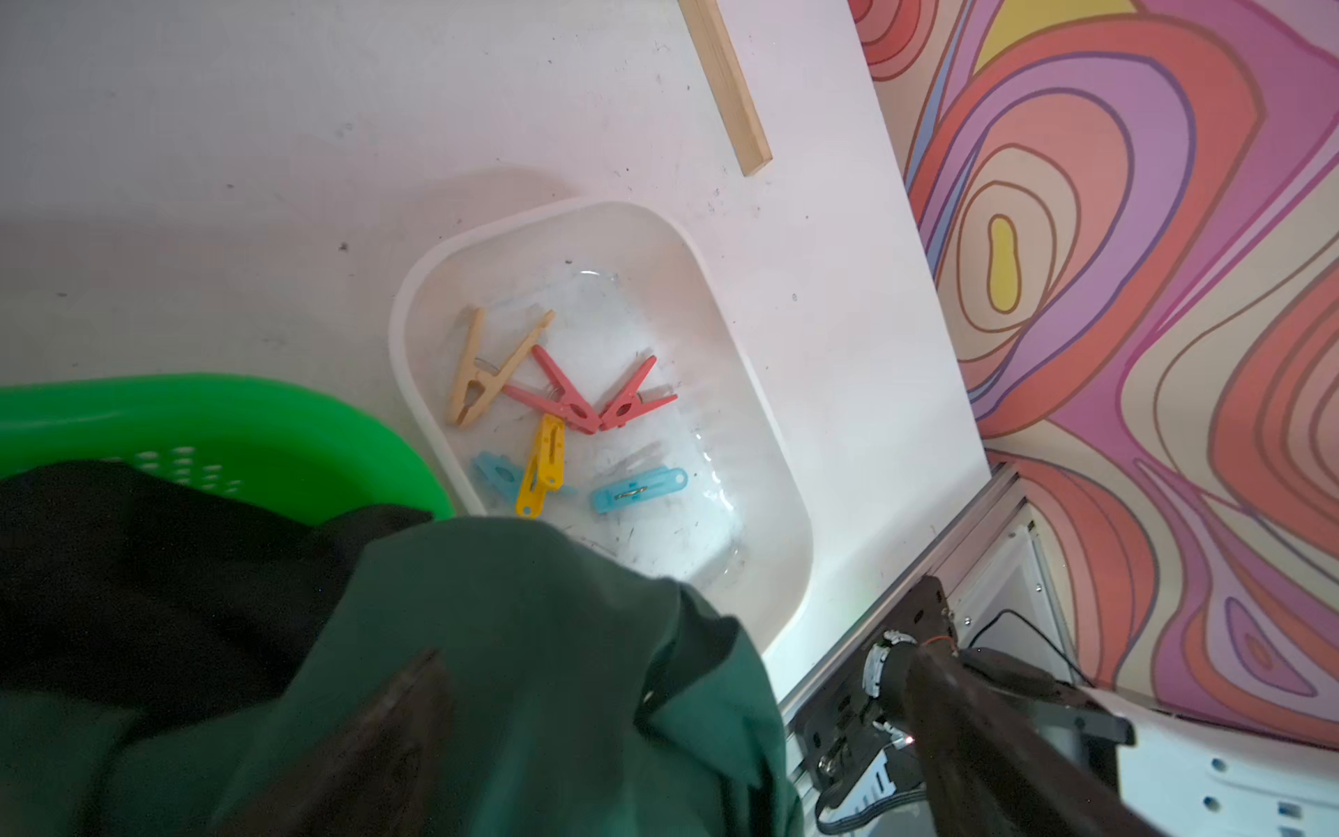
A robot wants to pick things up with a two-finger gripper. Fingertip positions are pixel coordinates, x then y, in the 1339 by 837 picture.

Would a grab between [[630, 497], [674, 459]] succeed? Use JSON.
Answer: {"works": false, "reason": "finger_hits_object"}

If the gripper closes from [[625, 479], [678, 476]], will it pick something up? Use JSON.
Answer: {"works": false, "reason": "finger_hits_object"}

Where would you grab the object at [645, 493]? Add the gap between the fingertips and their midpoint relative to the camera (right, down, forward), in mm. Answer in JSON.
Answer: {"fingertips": [[625, 458], [640, 518]], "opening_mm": 36, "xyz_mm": [-24, 44, 289]}

